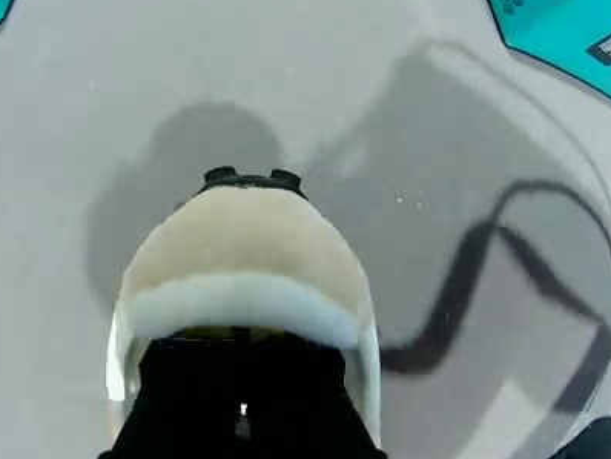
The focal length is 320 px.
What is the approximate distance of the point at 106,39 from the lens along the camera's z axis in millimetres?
145

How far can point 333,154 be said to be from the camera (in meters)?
0.17

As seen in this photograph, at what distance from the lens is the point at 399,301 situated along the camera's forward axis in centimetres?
17.8

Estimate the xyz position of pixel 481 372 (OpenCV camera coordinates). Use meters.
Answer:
(0.129, 0.103, 0.192)

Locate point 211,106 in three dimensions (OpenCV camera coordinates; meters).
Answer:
(-0.049, -0.065, 0.158)

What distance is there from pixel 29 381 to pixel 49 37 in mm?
230

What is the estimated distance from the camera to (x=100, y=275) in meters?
0.15

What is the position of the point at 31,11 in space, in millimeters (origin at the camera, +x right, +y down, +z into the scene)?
(-192, -155, 131)

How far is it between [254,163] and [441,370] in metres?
0.17

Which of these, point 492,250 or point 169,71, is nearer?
point 169,71

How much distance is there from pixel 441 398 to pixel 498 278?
0.283 feet

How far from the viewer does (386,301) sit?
0.18 m

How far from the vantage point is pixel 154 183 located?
0.499 feet

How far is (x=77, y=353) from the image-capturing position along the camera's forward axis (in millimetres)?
142

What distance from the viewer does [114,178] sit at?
148mm

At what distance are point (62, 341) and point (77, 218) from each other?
0.07 metres

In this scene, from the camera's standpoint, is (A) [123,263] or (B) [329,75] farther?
(B) [329,75]

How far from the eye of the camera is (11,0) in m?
0.12

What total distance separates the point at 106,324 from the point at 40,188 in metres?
0.09

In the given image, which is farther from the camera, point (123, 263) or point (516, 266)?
point (516, 266)

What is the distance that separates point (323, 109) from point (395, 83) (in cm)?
5.1
